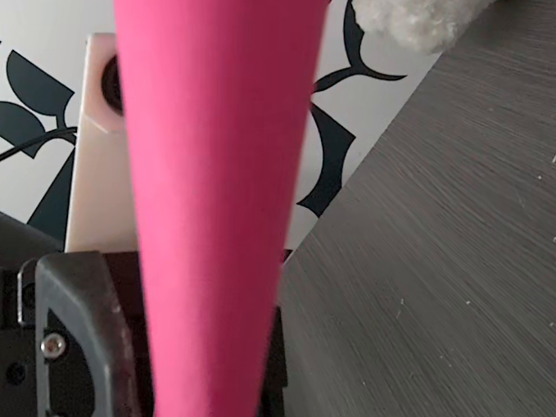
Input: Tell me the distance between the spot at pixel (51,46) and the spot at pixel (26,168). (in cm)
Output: around 15.1 cm
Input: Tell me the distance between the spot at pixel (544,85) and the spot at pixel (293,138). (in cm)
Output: around 46.9 cm
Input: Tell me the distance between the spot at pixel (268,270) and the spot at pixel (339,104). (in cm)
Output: around 66.2 cm
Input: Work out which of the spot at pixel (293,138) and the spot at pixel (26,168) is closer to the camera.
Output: the spot at pixel (293,138)
